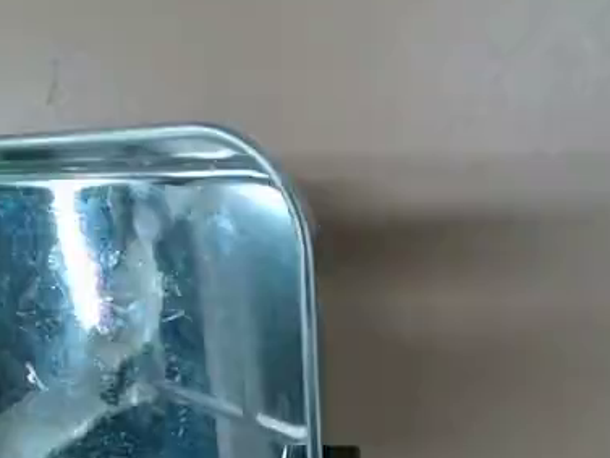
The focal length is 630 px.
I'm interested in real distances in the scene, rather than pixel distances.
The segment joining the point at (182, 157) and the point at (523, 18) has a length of 15.6cm.
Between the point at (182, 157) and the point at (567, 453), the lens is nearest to the point at (182, 157).
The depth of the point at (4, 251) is 19.8cm.
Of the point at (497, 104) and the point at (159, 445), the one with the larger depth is the point at (497, 104).
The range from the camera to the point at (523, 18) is 24.2cm.
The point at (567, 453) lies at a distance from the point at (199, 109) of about 22.1cm.
